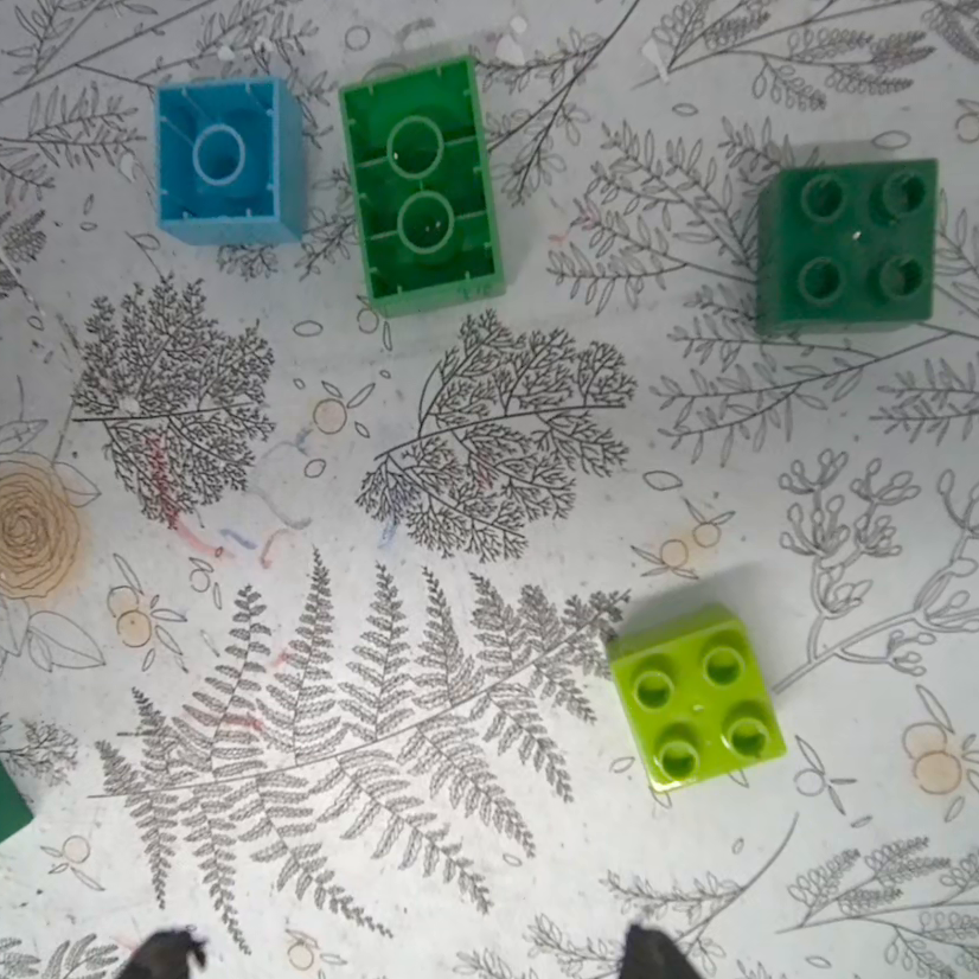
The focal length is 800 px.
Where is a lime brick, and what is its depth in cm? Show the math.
Position in the image: (696, 701)
Endpoints: (630, 721), (761, 676)
Apparent size = sqrt((761 - 630)**2 + (721 - 676)**2) = 139 px
Real size ~ 3.1 cm
Depth = focal length * real size / apparent size = 800 * 3.1 / 139 = 17.8 cm
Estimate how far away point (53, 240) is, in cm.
22.5
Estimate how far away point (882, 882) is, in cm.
20.0
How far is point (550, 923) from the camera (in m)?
0.216
